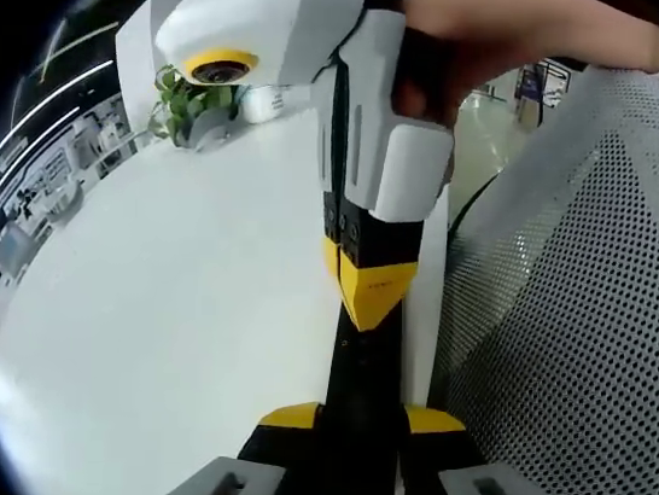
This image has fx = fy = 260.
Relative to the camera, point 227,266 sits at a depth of 19.4 cm.
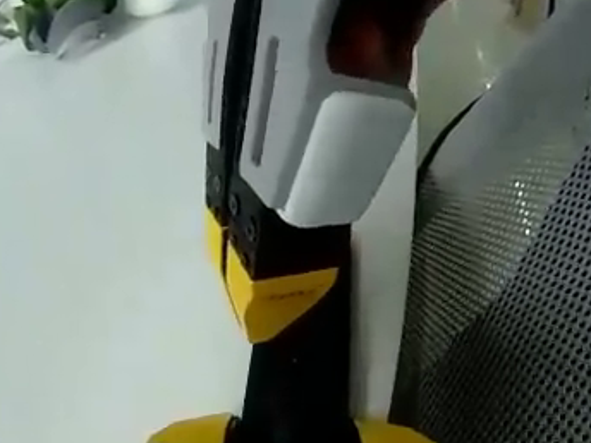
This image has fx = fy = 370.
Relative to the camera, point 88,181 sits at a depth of 20.3 cm.
